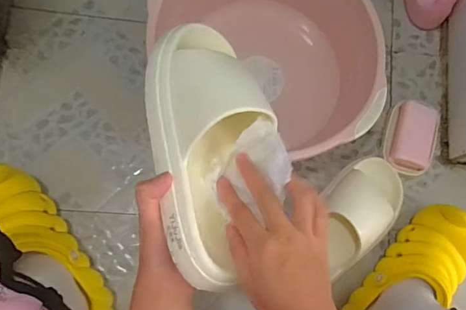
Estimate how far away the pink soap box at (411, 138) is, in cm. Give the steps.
Edges: (411, 99), (411, 176)
Physical size ~ 12.2 cm
Apparent size = 176 - 99 = 77 px
Focal length ~ 430 px
Depth = focal length * physical size / apparent size = 430 * 12.2 / 77 = 68.1 cm
